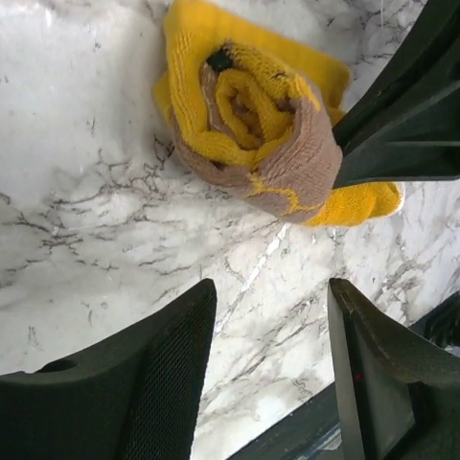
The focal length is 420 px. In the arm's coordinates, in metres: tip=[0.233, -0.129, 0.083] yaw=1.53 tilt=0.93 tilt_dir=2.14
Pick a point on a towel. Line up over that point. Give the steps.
Towel: at (249, 88)
Spot straight below the gripper: (158, 234)
Error right in the image ~ 0.017 m
Error up in the image ~ 0.066 m
Image right, in the arm's axes = (cos(yaw), sin(yaw)) = (cos(1.53), sin(1.53)) = (0.041, 0.999)
Image up, in the arm's axes = (-sin(yaw), cos(yaw)) = (-0.999, 0.041)
Move = error right * image right + error up * image up = 0.017 * (0.041, 0.999) + 0.066 * (-0.999, 0.041) = (-0.065, 0.020) m
New position = tip + move = (0.233, -0.129) + (-0.065, 0.020) = (0.168, -0.109) m
Length of the move = sqrt((-0.065)**2 + 0.020**2) = 0.068 m
Lined up before the move (within 0.02 m)? 0.068 >= 0.02, so no
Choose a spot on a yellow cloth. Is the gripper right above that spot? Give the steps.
Yellow cloth: at (201, 26)
Spot straight below the gripper: (158, 234)
Error right in the image ~ 0.010 m
Error up in the image ~ 0.086 m
Image right, in the arm's axes = (cos(yaw), sin(yaw)) = (cos(1.53), sin(1.53)) = (0.041, 0.999)
Image up, in the arm's axes = (-sin(yaw), cos(yaw)) = (-0.999, 0.041)
Move = error right * image right + error up * image up = 0.010 * (0.041, 0.999) + 0.086 * (-0.999, 0.041) = (-0.086, 0.014) m
New position = tip + move = (0.233, -0.129) + (-0.086, 0.014) = (0.147, -0.115) m
Length of the move = sqrt((-0.086)**2 + 0.014**2) = 0.087 m
Lined up (within 0.02 m)? 0.087 >= 0.02, so no
